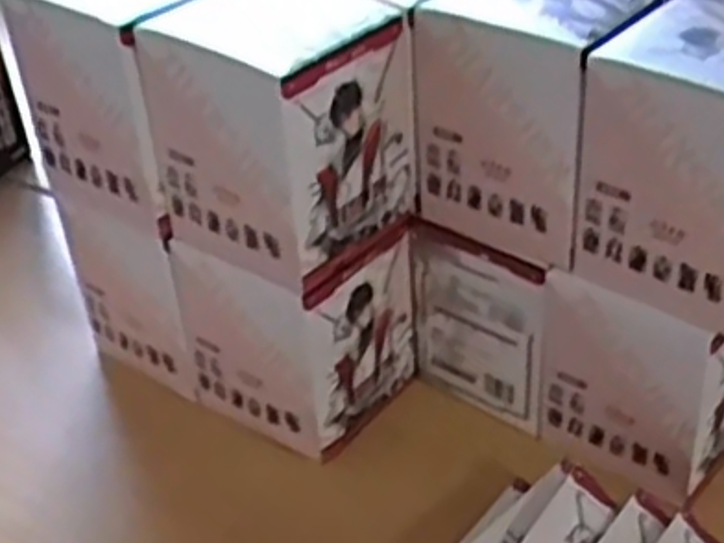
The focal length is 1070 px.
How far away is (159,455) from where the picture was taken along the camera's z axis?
573mm

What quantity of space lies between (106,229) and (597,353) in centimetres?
26.1

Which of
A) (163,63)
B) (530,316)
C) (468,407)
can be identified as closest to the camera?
(163,63)

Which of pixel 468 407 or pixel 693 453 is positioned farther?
pixel 468 407

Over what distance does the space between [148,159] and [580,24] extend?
21.0 cm

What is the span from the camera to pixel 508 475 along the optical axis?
0.541 metres

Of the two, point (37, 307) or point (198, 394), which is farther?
point (37, 307)

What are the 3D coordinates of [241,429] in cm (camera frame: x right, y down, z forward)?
(-6.3, 8.3, 57.8)

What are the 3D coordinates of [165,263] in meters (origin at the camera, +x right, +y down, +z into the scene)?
(-0.098, -0.004, 0.556)

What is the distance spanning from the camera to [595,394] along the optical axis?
0.518 m

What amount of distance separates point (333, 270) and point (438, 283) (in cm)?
7.4

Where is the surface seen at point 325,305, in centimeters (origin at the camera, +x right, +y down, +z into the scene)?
(-1.7, 1.6, 51.9)

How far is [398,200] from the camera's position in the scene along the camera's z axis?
1.735 feet

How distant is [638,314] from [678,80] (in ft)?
0.385

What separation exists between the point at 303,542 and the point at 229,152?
19.0cm

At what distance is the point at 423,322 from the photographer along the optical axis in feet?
1.904

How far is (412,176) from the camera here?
20.73 inches

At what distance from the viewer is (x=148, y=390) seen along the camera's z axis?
61.2 cm

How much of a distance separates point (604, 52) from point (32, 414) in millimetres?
373

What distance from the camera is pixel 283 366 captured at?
0.531 m

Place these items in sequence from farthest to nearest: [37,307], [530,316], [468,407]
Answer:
[37,307], [468,407], [530,316]

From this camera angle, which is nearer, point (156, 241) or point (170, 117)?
point (170, 117)

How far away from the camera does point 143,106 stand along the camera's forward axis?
494mm
